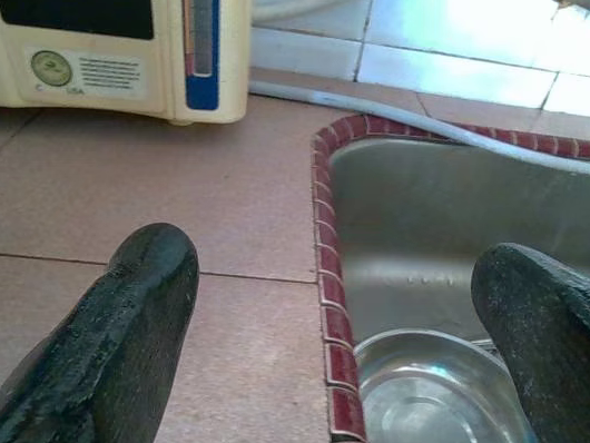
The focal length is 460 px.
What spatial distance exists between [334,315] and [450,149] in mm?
230

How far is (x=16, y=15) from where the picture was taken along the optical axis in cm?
22.9

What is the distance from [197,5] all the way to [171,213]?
10.8 centimetres

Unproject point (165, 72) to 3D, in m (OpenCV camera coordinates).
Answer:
(-0.072, -0.082, 0.251)

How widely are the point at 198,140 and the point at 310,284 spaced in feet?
0.459

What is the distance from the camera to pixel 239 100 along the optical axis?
10.93 inches

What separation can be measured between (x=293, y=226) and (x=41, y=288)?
12.1 centimetres

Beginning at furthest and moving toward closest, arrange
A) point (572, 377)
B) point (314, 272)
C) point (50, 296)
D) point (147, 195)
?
point (147, 195), point (314, 272), point (50, 296), point (572, 377)

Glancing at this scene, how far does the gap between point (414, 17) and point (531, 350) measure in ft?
1.260

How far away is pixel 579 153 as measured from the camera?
0.384 meters

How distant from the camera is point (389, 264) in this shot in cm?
42.3

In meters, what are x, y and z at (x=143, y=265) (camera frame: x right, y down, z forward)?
(-0.028, 0.008, 0.082)

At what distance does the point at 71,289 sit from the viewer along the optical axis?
0.621ft

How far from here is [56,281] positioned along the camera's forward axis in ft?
0.630

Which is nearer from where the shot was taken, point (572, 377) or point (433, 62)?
point (572, 377)

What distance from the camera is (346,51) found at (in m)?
0.412

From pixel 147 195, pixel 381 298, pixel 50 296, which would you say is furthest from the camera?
pixel 381 298

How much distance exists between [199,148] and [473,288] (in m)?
0.224

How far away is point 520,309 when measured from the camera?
0.268 ft

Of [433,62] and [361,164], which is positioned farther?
[433,62]

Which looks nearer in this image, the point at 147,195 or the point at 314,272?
the point at 314,272

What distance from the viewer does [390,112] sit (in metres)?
0.363

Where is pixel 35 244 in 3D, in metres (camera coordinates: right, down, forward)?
(-0.119, 0.010, 0.207)
